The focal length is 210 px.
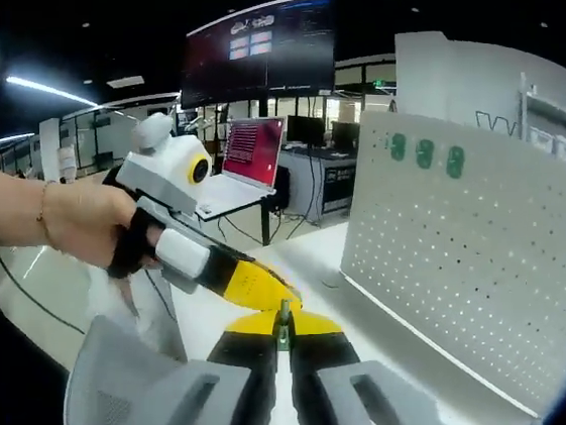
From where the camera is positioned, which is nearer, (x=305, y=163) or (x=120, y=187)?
(x=120, y=187)

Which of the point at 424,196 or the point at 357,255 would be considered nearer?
the point at 424,196

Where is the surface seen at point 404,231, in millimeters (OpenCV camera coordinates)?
(209, 33, 325)

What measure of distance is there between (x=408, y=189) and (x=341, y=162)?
2.07m

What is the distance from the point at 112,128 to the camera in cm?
396.8

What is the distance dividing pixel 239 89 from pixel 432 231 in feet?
2.11

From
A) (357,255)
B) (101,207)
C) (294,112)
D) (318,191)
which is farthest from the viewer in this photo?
(294,112)

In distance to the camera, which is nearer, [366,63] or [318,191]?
[318,191]

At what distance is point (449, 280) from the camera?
0.25 m

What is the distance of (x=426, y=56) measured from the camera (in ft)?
5.37

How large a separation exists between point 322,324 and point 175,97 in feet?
21.30

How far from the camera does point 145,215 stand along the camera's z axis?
135mm

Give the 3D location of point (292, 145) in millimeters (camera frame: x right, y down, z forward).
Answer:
(127, -919, 2848)

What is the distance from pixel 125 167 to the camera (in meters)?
0.14

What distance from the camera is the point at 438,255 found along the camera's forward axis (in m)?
0.27

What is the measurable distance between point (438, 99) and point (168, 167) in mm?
2819

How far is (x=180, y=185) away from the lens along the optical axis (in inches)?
6.38

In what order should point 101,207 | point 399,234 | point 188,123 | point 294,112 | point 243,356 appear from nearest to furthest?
point 243,356 < point 101,207 < point 399,234 < point 188,123 < point 294,112

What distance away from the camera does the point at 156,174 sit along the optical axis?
141 millimetres

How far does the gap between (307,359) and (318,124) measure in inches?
119.59

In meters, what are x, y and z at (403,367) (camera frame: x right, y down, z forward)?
(0.204, 0.264, 0.247)

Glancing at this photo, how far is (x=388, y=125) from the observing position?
0.31 metres

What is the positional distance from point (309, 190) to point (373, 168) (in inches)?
81.97
